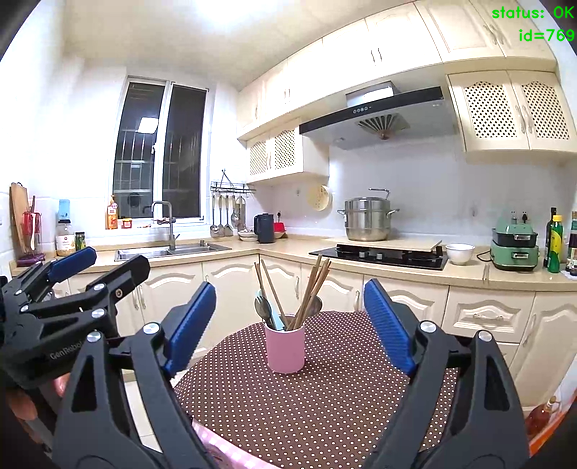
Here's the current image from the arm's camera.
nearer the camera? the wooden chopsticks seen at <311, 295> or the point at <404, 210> the wooden chopsticks seen at <311, 295>
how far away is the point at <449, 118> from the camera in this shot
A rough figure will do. 85 centimetres
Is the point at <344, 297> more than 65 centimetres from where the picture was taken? yes
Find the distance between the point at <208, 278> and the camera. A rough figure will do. 127 centimetres
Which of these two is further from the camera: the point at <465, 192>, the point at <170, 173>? the point at <170, 173>
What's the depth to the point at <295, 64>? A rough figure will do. 138 centimetres
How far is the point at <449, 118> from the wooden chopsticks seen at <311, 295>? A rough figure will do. 114 centimetres
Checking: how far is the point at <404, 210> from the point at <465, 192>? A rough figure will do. 44 centimetres
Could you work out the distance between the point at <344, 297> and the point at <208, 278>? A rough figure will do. 80 centimetres
